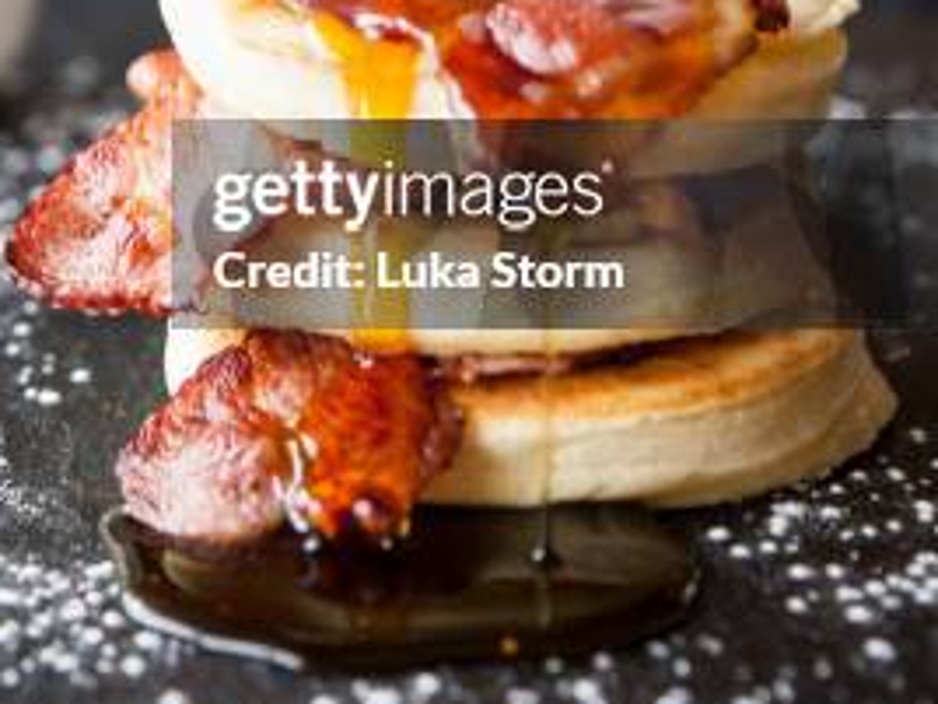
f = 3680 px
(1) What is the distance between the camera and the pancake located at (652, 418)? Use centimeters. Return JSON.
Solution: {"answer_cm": 49.7}
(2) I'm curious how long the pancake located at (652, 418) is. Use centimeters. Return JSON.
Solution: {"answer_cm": 9.8}
